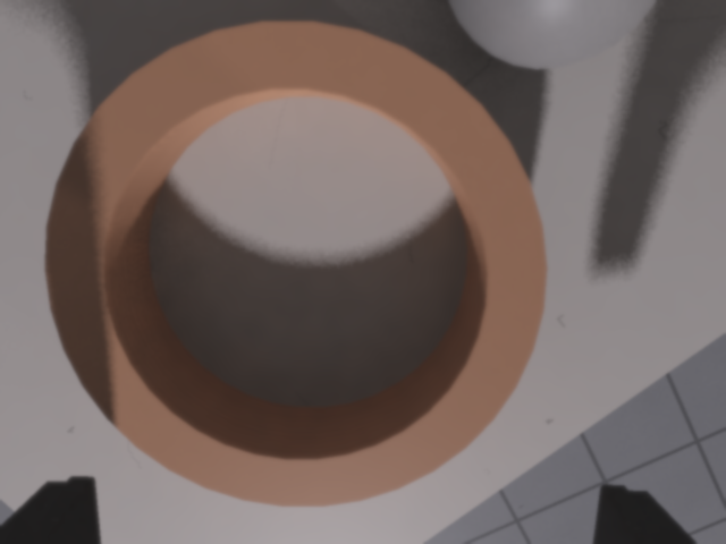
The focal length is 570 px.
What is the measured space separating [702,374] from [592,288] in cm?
3.7

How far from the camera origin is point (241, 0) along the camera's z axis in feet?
0.404

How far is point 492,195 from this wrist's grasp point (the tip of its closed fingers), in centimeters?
7.0

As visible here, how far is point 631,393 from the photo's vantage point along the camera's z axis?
0.473ft

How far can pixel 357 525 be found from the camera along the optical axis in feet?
0.506

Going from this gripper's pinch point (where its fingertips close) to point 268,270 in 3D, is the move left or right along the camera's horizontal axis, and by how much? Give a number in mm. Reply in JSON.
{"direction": "left", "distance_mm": 20}

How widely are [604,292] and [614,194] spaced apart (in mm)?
24

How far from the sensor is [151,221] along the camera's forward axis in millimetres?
135

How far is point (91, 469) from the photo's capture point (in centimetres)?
15.1

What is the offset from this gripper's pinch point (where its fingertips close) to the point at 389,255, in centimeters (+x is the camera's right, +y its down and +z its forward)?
(0.9, -5.3, 2.1)

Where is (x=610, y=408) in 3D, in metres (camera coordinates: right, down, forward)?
(0.063, 0.035, 0.145)

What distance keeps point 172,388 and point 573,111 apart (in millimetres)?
108

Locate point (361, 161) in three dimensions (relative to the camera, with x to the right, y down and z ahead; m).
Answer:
(0.000, -0.025, 0.131)

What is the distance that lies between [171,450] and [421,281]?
6.7cm

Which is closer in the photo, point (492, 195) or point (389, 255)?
point (492, 195)

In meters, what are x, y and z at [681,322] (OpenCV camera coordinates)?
(0.078, 0.012, 0.140)

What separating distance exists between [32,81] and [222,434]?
0.089 m

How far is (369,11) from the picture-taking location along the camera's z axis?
123mm

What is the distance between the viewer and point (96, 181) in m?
0.109

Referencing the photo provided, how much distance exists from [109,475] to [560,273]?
0.127 m

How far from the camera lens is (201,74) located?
0.341ft

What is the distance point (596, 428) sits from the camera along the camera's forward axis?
14.7 cm

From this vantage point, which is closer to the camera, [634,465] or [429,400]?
[429,400]

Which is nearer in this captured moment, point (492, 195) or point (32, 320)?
point (492, 195)
